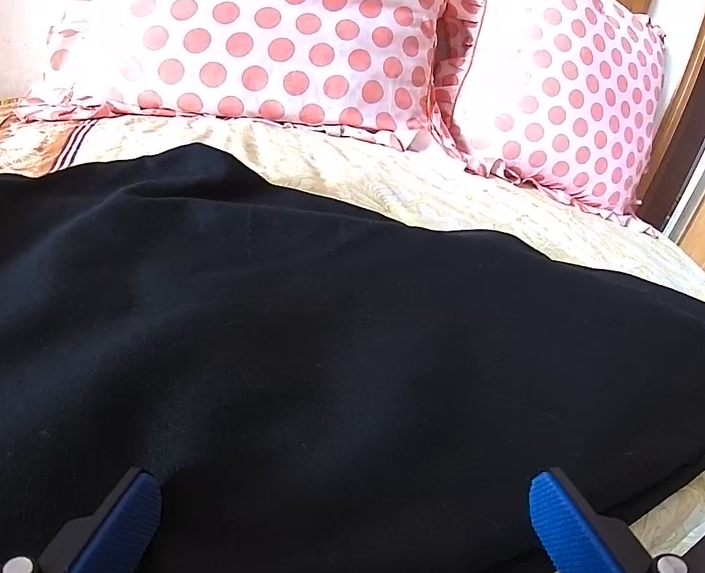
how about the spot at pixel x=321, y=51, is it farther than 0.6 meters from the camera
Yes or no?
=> No.
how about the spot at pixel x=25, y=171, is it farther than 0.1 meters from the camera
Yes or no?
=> Yes.
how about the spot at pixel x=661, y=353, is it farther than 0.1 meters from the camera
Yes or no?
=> Yes.
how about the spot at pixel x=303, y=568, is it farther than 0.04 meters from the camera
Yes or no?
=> Yes.
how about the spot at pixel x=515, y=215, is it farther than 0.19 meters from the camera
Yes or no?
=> Yes.
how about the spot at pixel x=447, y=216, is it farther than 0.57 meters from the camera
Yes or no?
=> No.
